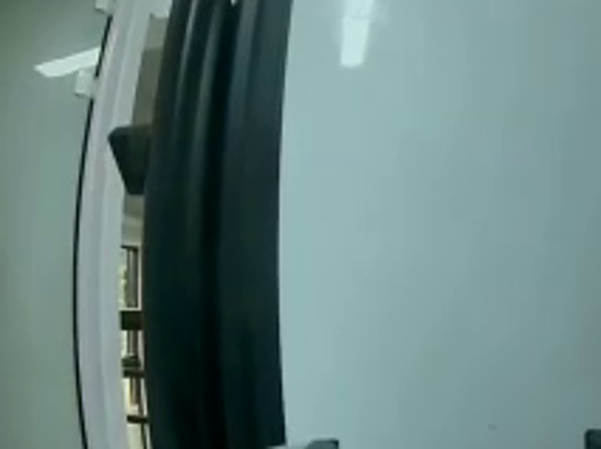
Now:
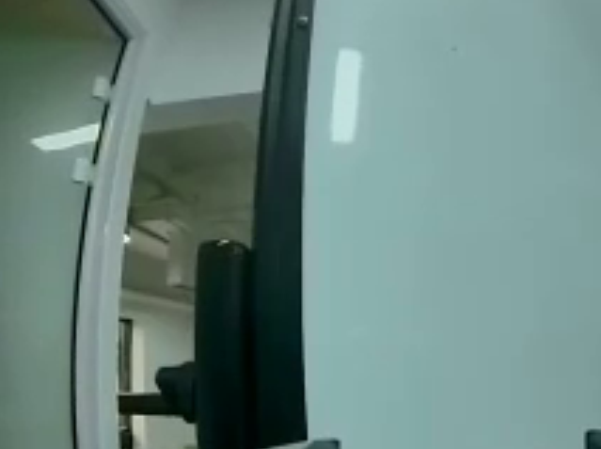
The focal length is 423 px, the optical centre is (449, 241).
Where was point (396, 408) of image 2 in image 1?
[392, 186]
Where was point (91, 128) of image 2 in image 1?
[93, 46]
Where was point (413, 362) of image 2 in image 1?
[415, 135]
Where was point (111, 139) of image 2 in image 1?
[113, 53]
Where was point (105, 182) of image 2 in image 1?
[108, 96]
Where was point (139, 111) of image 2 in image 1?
[143, 25]
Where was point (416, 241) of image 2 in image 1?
[425, 8]
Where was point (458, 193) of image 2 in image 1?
out of view
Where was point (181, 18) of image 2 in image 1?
out of view
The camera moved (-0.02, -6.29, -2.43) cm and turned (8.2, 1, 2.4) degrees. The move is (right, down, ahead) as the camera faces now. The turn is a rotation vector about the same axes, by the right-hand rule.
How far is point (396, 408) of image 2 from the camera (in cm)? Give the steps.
In image 1: (392, 186)
Lens distortion: too large to triangulate
Depth by eye ≈ 15.9 cm
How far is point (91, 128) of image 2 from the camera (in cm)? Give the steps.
In image 1: (93, 46)
Lens distortion: too large to triangulate
Depth by eye ≈ 121.1 cm
